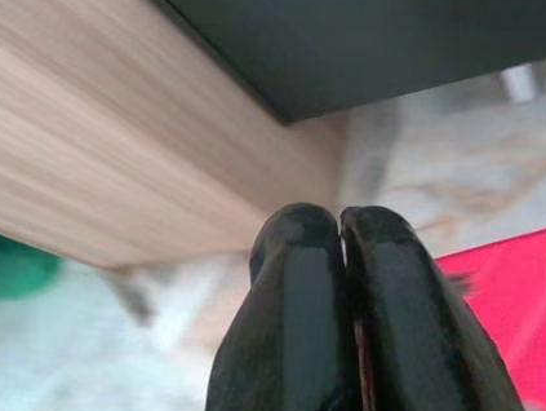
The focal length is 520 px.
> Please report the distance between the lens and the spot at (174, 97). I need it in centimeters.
68.9 cm
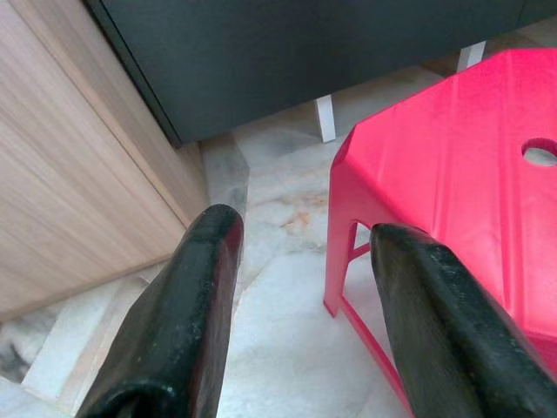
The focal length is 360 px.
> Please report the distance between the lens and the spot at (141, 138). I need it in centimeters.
59.2 cm
